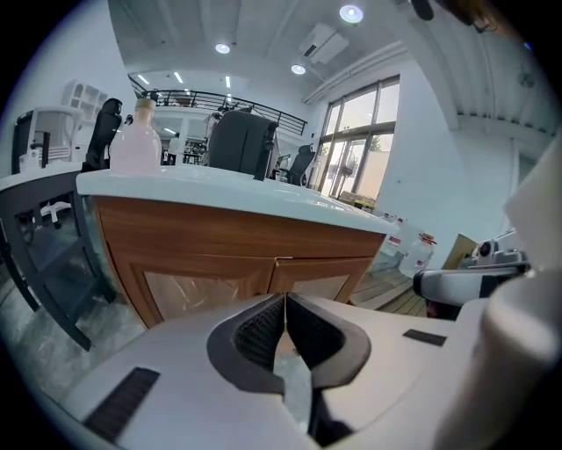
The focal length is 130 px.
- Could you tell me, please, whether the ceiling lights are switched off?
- No
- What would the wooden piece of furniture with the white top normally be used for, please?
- Storing things
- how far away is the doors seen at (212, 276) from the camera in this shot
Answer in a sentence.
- The doors seen at (212, 276) sit 7.1 inches from the camera.
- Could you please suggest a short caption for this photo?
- Gripper facing a white-topped wooden cabinet
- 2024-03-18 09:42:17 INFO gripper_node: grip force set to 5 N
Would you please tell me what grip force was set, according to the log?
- 5 N
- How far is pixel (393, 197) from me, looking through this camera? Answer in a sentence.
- The scene depth at pixel (393, 197) is 83.2 inches.
